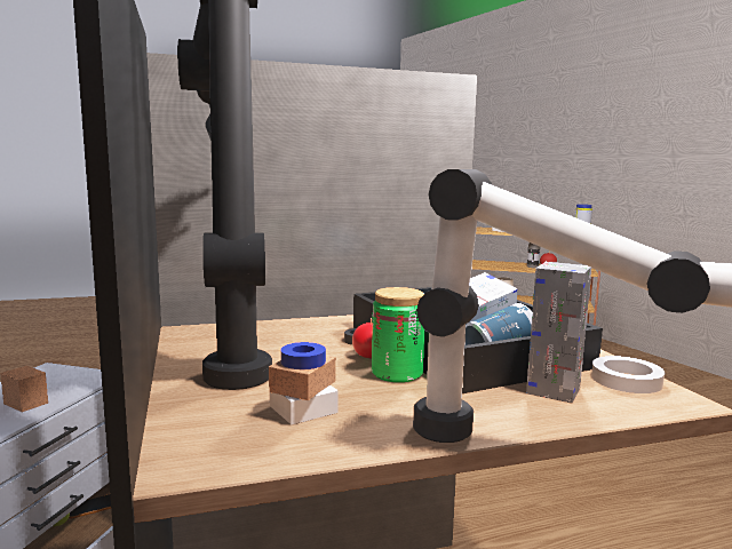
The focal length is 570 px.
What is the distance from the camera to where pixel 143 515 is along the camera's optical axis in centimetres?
60.9

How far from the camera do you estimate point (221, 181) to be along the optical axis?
34.77 inches

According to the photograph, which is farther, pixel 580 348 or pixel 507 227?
pixel 580 348

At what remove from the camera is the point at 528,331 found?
972mm

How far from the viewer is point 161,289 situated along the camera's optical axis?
1445 millimetres

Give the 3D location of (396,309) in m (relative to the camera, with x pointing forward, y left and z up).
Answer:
(0.908, -0.048, -0.055)

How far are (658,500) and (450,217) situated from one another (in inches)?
78.19

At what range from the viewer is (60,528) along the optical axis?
172.9cm

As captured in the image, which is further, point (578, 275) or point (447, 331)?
point (578, 275)

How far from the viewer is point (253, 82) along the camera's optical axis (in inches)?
55.73

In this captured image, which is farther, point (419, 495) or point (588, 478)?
point (588, 478)

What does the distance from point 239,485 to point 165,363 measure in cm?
43.4

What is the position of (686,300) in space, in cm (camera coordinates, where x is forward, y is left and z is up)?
(62.2, -35.0, -2.8)

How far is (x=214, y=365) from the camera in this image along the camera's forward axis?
2.951 feet

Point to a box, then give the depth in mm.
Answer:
(558, 331), 858 mm

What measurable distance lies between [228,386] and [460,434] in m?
0.371

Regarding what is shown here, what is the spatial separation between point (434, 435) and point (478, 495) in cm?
158.2

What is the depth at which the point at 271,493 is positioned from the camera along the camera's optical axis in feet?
2.127
